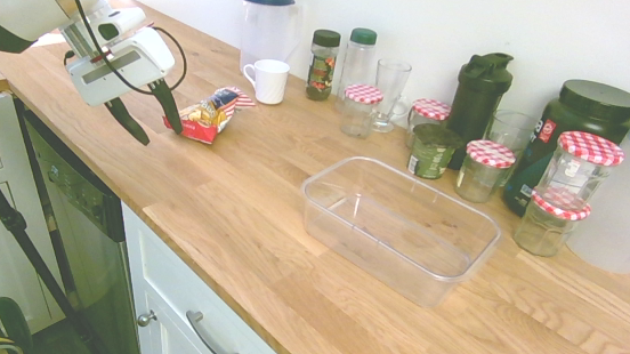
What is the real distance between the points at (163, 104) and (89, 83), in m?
0.138
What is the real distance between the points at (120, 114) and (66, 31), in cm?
16.1
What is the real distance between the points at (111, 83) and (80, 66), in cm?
5.8
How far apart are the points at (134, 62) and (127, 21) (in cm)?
6.2
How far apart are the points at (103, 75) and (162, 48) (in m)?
0.122
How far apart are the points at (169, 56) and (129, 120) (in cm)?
15.6
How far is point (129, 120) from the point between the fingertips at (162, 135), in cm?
6.3
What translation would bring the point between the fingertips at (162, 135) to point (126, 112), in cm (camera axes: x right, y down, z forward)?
-6.2, -3.9, -1.1
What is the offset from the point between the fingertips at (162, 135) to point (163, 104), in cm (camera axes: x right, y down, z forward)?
1.7, -4.0, -6.3
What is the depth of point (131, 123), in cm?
79.6
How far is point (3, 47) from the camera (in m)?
0.574
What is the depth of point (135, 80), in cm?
71.6
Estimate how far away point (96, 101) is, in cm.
77.8
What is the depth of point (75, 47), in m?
0.682
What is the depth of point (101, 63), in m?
0.722
